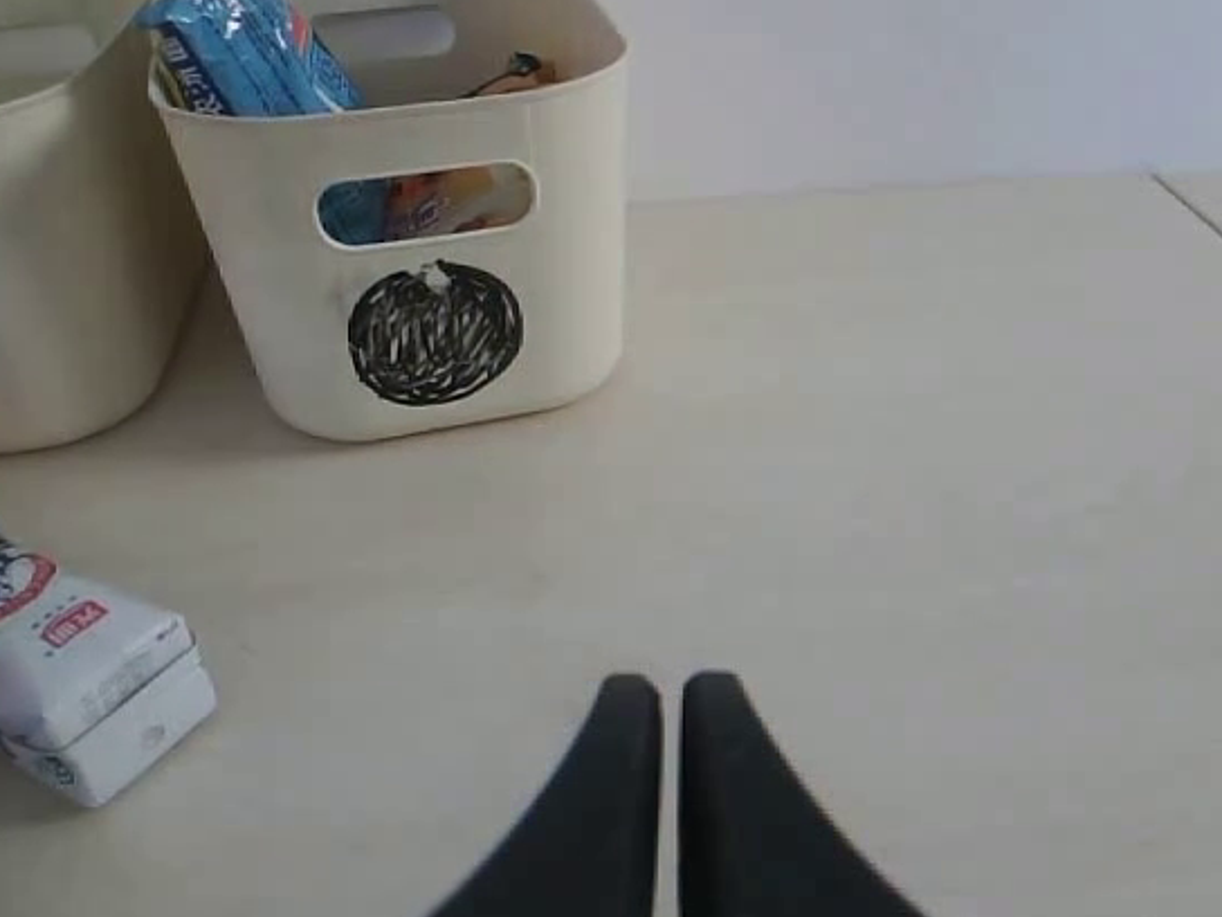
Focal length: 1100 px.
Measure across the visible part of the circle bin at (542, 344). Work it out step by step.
True size: about 15.7 cm
Edge pixels: (196, 201), (623, 201)
Apparent size = 623 - 196 = 427 px
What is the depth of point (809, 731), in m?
0.342
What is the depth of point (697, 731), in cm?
10.3
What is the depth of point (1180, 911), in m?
0.293
